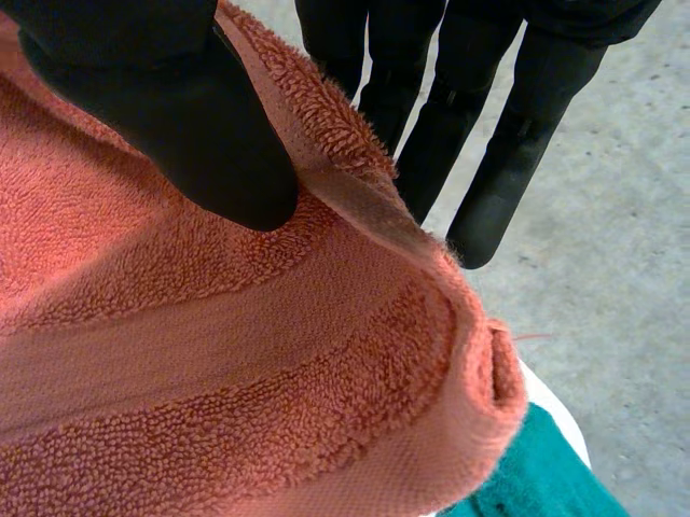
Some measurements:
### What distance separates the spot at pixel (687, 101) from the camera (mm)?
505

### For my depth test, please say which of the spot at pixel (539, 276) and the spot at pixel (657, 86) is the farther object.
spot at pixel (539, 276)

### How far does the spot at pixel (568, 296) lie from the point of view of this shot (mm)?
603

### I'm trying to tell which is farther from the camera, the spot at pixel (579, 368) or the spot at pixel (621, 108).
spot at pixel (579, 368)

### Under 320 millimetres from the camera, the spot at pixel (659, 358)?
no

